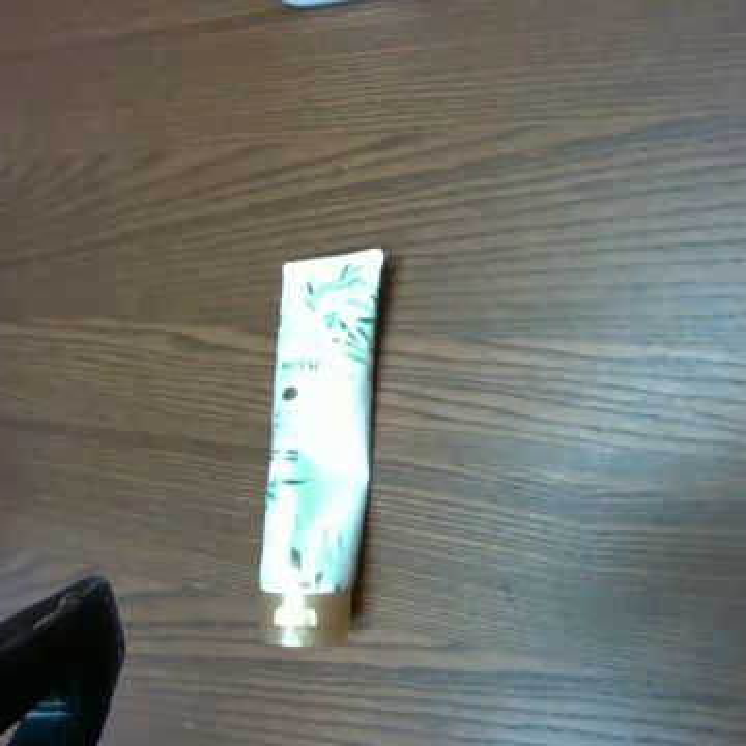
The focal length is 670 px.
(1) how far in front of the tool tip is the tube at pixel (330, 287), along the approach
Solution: 29.0 cm
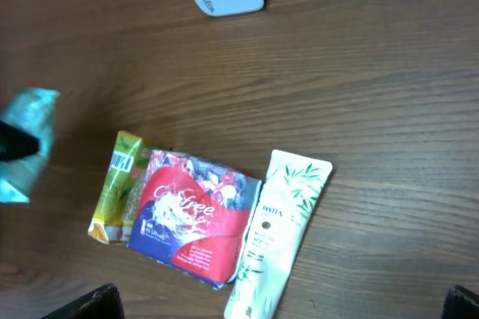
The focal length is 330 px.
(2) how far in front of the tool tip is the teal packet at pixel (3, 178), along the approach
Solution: 23.9 cm
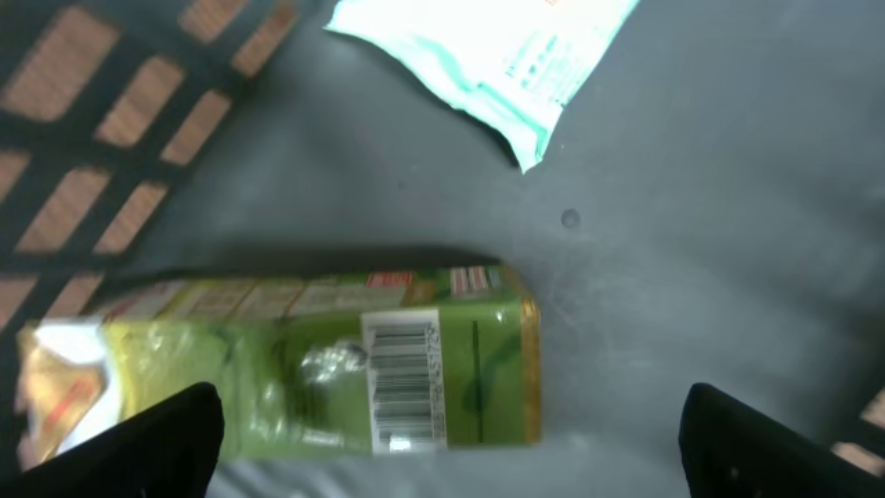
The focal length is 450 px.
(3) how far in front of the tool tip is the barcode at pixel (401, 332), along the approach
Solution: 2.1 cm
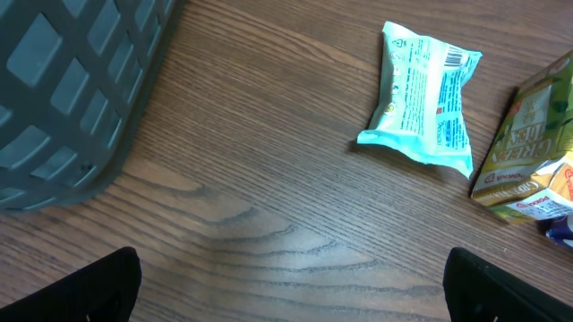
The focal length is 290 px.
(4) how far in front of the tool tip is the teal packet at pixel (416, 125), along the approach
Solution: 13.1 cm
